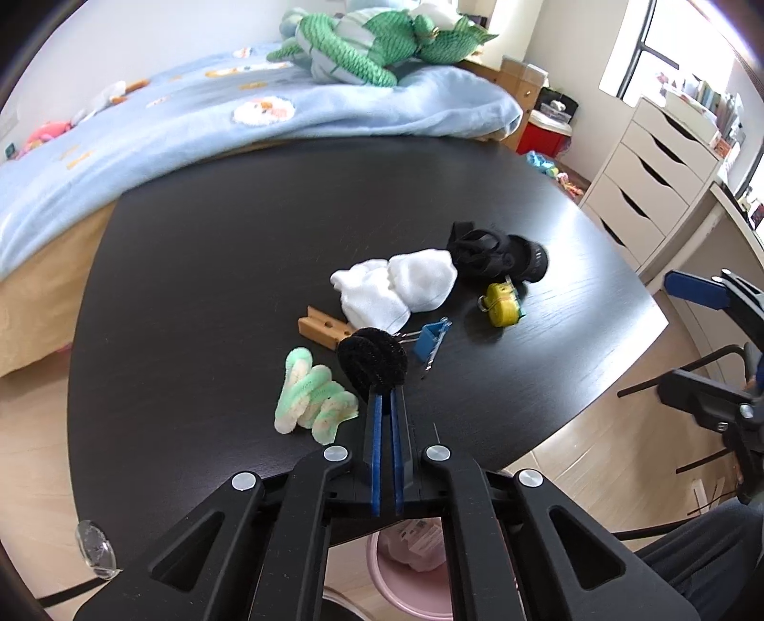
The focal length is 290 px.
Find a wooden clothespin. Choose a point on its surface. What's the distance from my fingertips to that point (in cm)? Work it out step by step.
Where the fingertips would meet: pixel (385, 400), depth ≈ 13.1 cm
Wooden clothespin: pixel (321, 329), depth ≈ 15.9 cm
Forward = object depth - fingertip depth = 15.9 - 13.1 = 2.8 cm
Right of the fingertips ≈ -3.5 cm
Down from the fingertips ≈ -3.2 cm
Distance = √(forward² + right² + down²) = √(2.8² + (-3.5)² + (-3.2)²) = 5.5 cm
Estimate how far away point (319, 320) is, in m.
0.163
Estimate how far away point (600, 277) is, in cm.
25.0
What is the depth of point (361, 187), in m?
0.261
